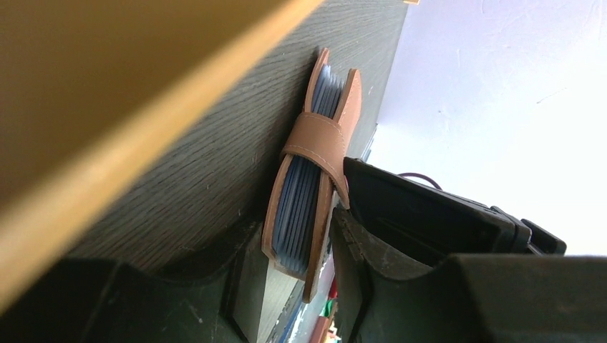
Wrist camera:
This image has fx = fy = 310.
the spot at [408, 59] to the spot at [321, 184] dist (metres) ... 0.623
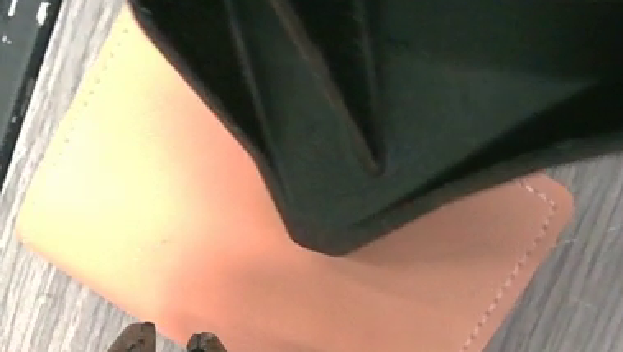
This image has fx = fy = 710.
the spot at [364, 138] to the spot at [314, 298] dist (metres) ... 0.057
